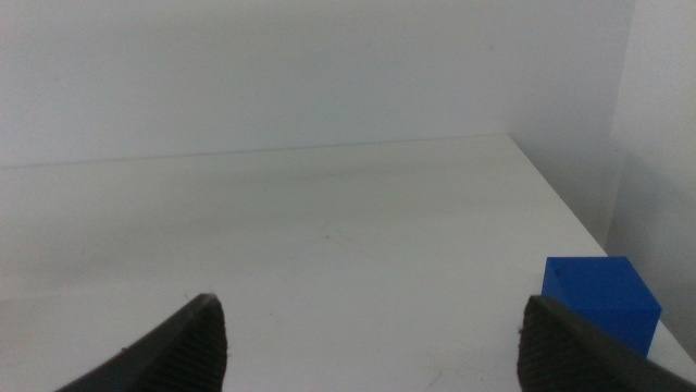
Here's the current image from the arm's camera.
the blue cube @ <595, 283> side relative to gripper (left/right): right
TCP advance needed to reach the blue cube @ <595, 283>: 16.1 centimeters
